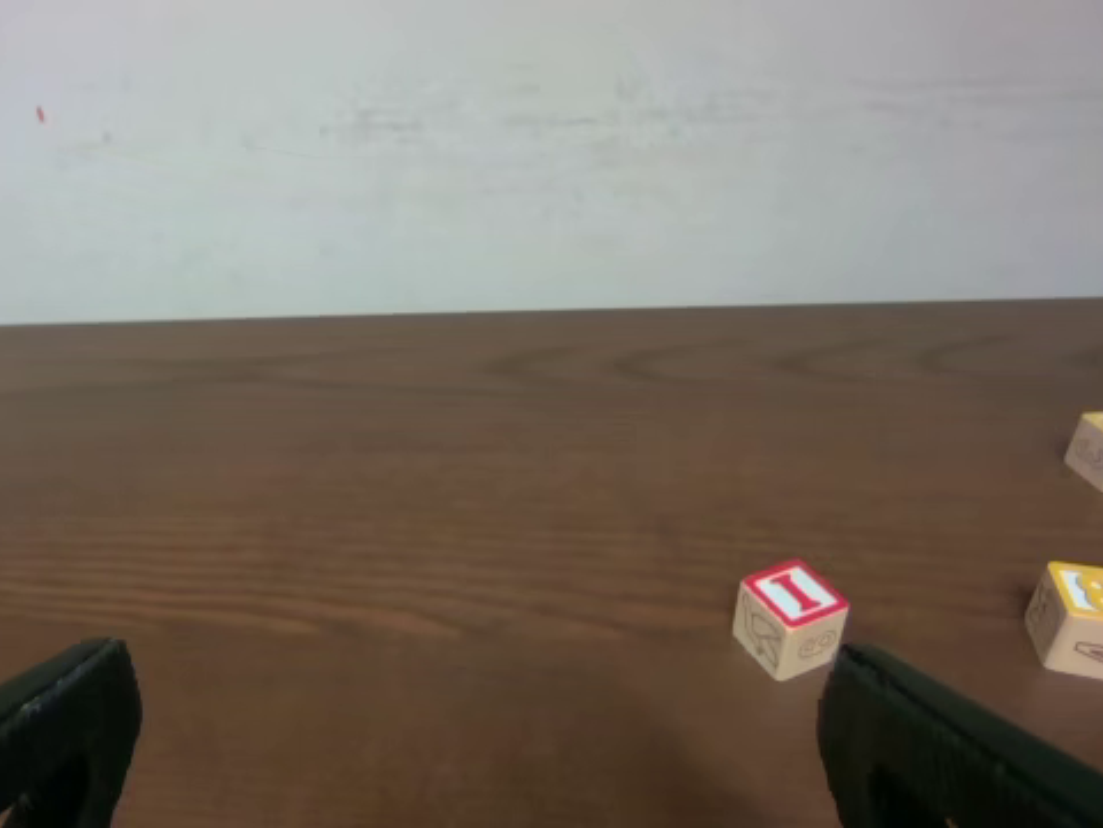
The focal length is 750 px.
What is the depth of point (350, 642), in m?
0.32
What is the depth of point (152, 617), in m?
0.34
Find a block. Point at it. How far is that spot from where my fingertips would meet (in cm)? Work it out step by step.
Where the fingertips would meet: at (464, 679), depth ≈ 9.5 cm
Block: at (791, 612), depth ≈ 28.1 cm
Ahead = object depth − fingertip depth = 28.1 − 9.5 = 18.6 cm
Right of the fingertips ≈ 12.2 cm
Down from the fingertips ≈ 4.1 cm
Straight-line distance = √(ahead² + right² + down²) = √(18.6² + 12.2² + 4.1²) = 22.6 cm
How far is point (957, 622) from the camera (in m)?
0.31
